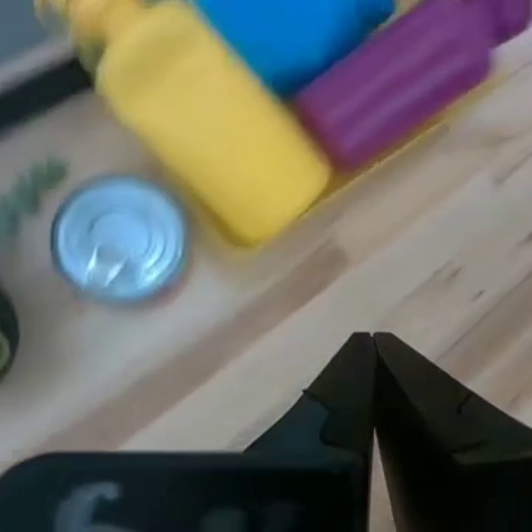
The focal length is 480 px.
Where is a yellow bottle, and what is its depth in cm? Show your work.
Pixel: (185, 95)
Edges: (143, 141), (235, 58)
Size in the image = √((235 - 143)² + (141 - 58)²) = 124 px
Actual size ≈ 7.1 cm
Distance from the camera = focal length × actual size / size in the image = 480 × 7.1 / 124 = 27.5 cm
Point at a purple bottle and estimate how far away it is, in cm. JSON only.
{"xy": [421, 64], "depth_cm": 31.6}
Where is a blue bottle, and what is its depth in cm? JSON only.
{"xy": [290, 36], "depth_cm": 33.5}
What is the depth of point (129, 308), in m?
0.335
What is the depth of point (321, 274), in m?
0.371
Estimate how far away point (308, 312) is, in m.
0.363
